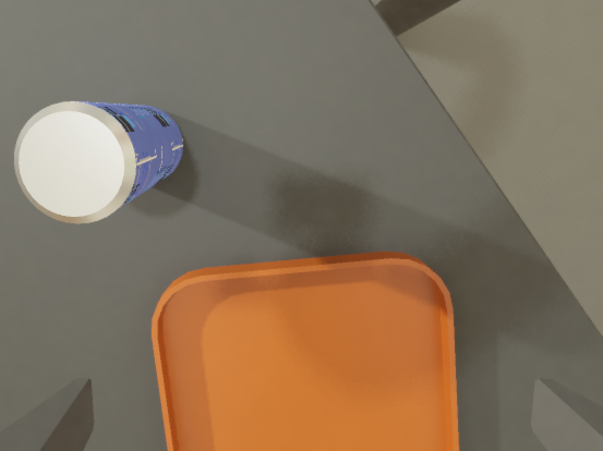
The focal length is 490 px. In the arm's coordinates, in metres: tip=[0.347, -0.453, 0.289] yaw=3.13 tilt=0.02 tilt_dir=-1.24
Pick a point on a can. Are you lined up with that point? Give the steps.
Can: pixel (94, 157)
Where the gripper would land: (277, 194)
Gap right in the image ≈ -0.080 m
Gap up in the image ≈ 0.038 m
Image right, in the arm's axes = (cos(yaw), sin(yaw)) = (cos(3.13), sin(3.13)) = (-1.000, 0.012)
Image up, in the arm's axes = (-sin(yaw), cos(yaw)) = (-0.012, -1.000)
Move = gap right × image right + gap up × image up = -0.080 × (-1.000, 0.012) + 0.038 × (-0.012, -1.000) = (0.080, -0.039) m
Goal = tip + move = (0.347, -0.453) + (0.080, -0.039) = (0.427, -0.492) m
Distance to move = √(0.080² + (-0.039)²) = 0.089 m
Lined up (within 0.02 m)? 0.089 ≥ 0.02, so no
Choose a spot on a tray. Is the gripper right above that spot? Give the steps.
Tray: pixel (309, 356)
Where the gripper would land: (277, 194)
Gap right in the image ≈ 0.023 m
Gap up in the image ≈ -0.121 m
Image right, in the arm's axes = (cos(yaw), sin(yaw)) = (cos(3.13), sin(3.13)) = (-1.000, 0.012)
Image up, in the arm's axes = (-sin(yaw), cos(yaw)) = (-0.012, -1.000)
Move = gap right × image right + gap up × image up = 0.023 × (-1.000, 0.012) + (-0.121) × (-0.012, -1.000) = (-0.022, 0.121) m
Goal = tip + move = (0.347, -0.453) + (-0.022, 0.121) = (0.325, -0.332) m
Distance to move = √((-0.022)² + 0.121²) = 0.123 m
Lined up (within 0.02 m)? 0.123 ≥ 0.02, so no
